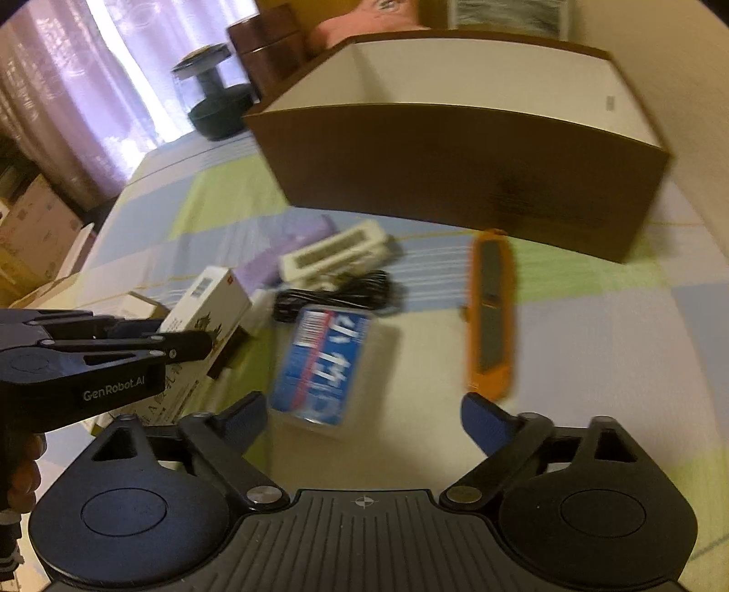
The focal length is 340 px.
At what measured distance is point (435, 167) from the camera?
9.26 inches

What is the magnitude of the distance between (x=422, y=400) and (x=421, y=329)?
0.053 metres

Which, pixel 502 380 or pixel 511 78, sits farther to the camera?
pixel 511 78

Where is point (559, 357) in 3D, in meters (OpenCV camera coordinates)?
(0.136, 0.029, 0.207)

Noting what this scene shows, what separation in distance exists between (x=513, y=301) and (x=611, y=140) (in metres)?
0.138

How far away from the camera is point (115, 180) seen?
4.667ft

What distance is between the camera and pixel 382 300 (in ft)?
0.806

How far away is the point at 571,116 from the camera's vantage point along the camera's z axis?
12.88 inches

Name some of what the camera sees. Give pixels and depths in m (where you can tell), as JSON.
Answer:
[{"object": "orange utility knife", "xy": [489, 315], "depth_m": 0.216}, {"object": "blue-labelled clear case", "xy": [320, 363]}]

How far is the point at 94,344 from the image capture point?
0.368ft

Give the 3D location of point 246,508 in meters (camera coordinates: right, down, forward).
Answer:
(-0.022, 0.036, 0.053)

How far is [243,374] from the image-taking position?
25.6 cm

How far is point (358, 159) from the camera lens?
257 mm

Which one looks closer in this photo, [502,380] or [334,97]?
[502,380]

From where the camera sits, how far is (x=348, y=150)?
250 millimetres

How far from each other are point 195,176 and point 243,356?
0.346 m

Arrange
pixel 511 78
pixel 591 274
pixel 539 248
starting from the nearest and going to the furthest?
pixel 591 274 < pixel 539 248 < pixel 511 78

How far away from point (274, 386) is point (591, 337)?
0.779 feet
